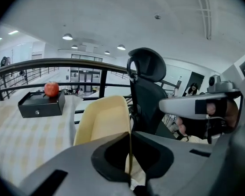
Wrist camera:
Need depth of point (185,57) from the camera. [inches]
Its depth is about 70.2 inches.
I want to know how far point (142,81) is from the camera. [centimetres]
Roughly 32.9 centimetres from the viewpoint.
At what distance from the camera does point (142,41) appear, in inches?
Roughly 131.5 inches.
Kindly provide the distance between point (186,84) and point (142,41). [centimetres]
Best guess: 382.6 centimetres.
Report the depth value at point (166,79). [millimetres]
I'd say 4142 millimetres.
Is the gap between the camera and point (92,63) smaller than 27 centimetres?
No
